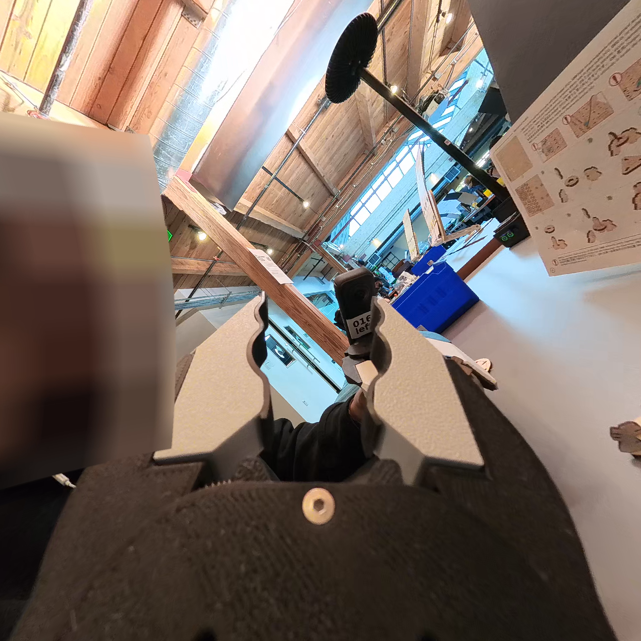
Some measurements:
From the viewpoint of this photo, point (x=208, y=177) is 250 cm away.
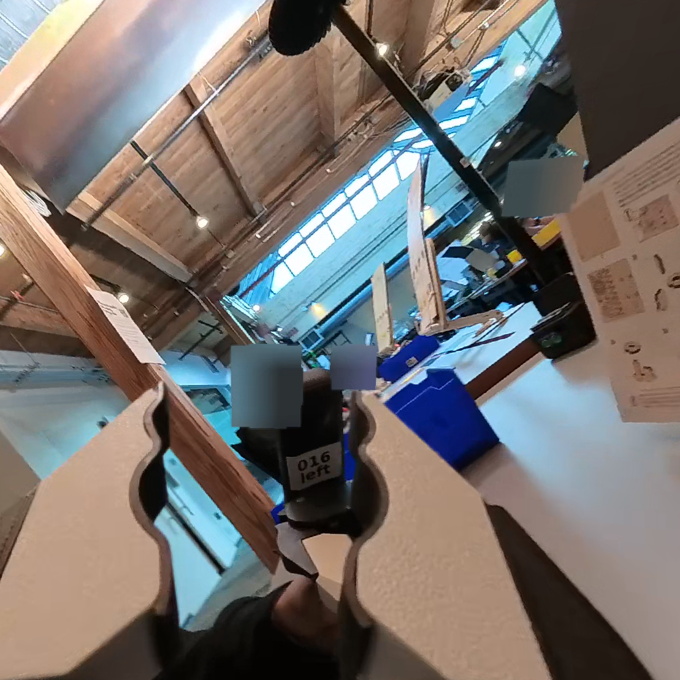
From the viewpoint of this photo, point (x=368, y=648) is 7 cm away.
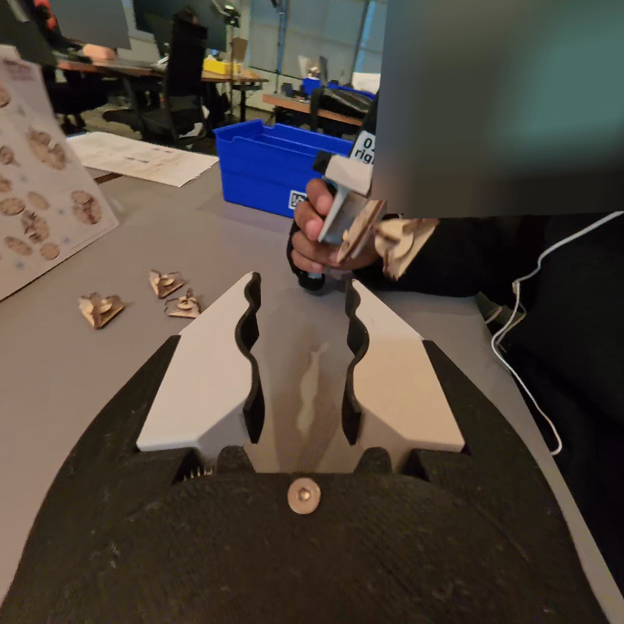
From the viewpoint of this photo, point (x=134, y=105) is 170 cm away.
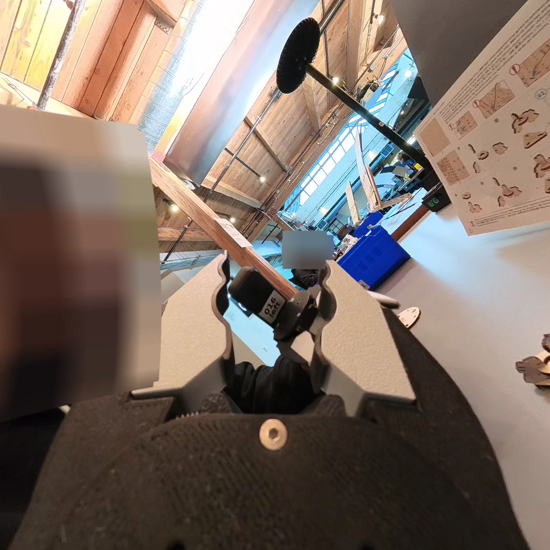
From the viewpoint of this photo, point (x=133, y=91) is 227 cm away.
